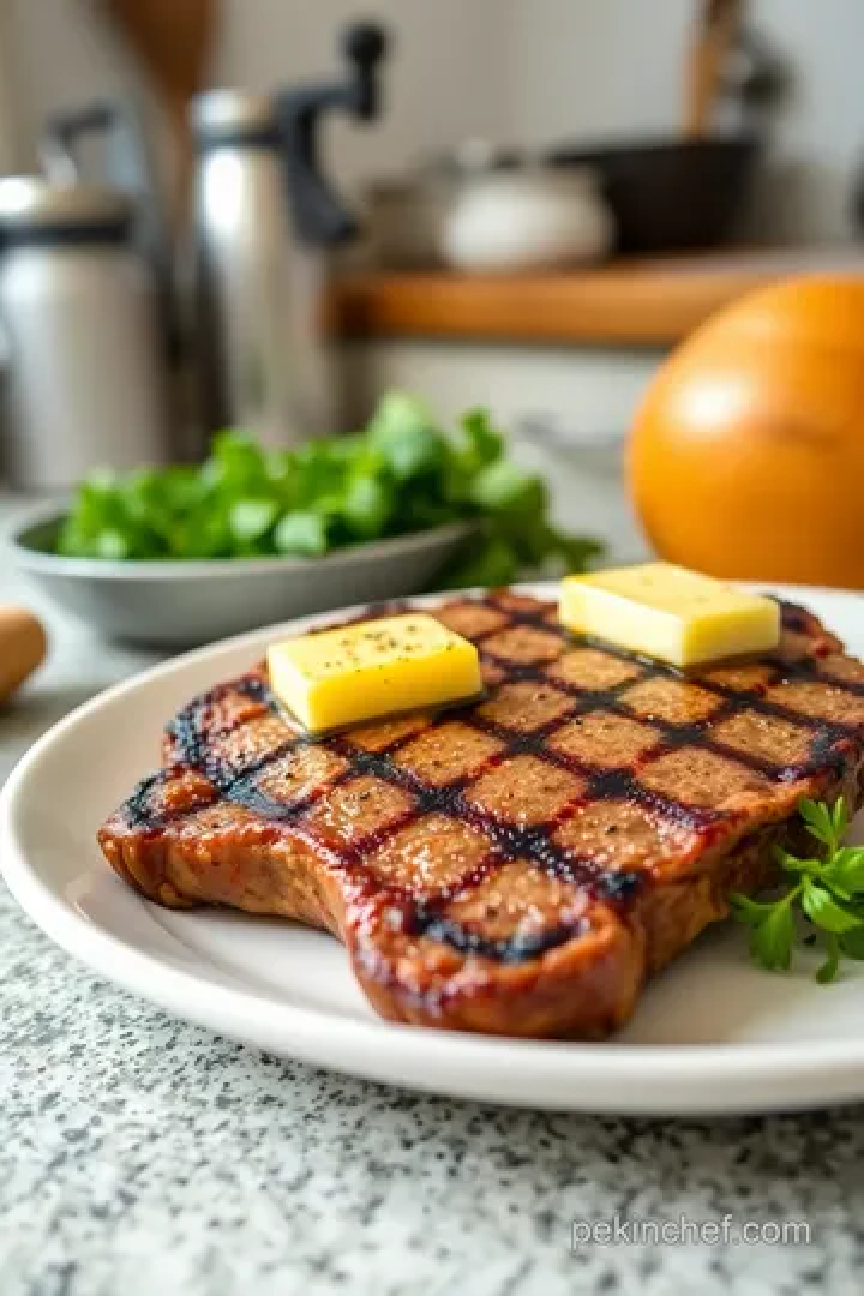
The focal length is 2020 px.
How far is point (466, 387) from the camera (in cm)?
112.8
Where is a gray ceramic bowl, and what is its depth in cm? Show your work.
Location: (224, 584)
Edge pixels: (32, 579), (440, 570)
Apparent size = sqrt((440 - 32)^2 + (579 - 570)^2) = 408 px
True size: about 14.5 cm
Depth = focal length * true size / apparent size = 2020 * 14.5 / 408 = 71.8 cm
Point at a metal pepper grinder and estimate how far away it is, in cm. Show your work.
Location: (272, 250)
Edge pixels: (248, 428), (349, 30)
Apparent size = sqrt((349 - 248)^2 + (428 - 30)^2) = 411 px
True size: about 21.1 cm
Depth = focal length * true size / apparent size = 2020 * 21.1 / 411 = 103.7 cm
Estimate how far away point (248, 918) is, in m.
0.549
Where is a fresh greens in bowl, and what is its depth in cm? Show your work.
Location: (332, 498)
Edge pixels: (73, 507), (543, 493)
Apparent size = sqrt((543 - 73)^2 + (507 - 493)^2) = 470 px
True size: about 17.5 cm
Depth = focal length * true size / apparent size = 2020 * 17.5 / 470 = 75.2 cm
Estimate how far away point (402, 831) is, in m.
0.535
